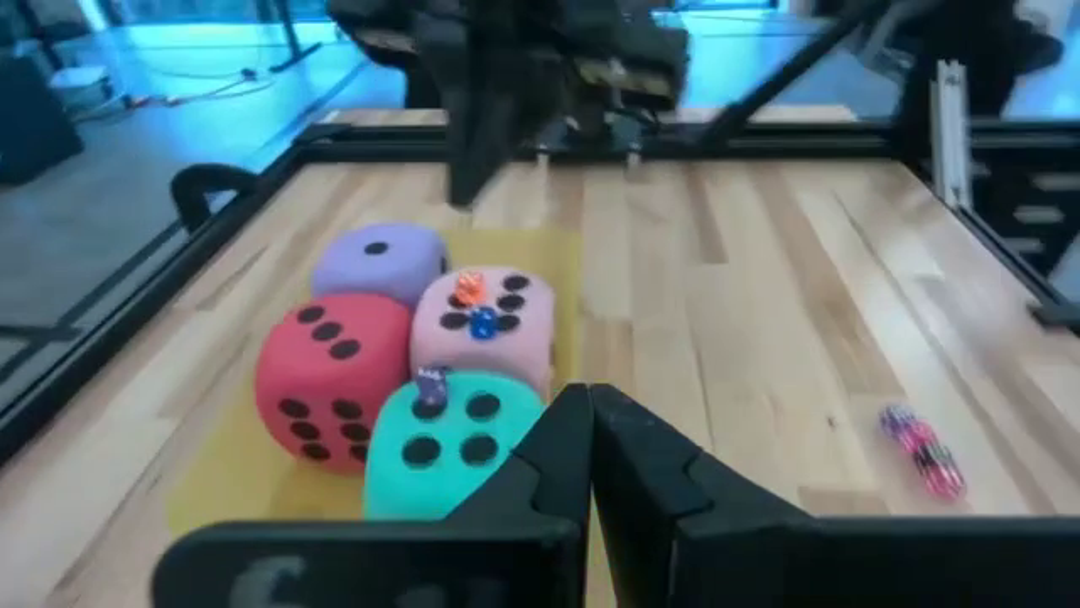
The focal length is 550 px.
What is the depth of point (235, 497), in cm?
32.0
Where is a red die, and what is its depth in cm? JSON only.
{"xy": [331, 369], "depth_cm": 28.4}
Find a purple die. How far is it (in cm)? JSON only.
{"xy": [383, 260], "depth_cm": 36.3}
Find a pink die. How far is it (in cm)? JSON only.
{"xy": [493, 335], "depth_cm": 29.7}
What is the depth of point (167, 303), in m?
0.48
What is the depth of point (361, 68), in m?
3.80
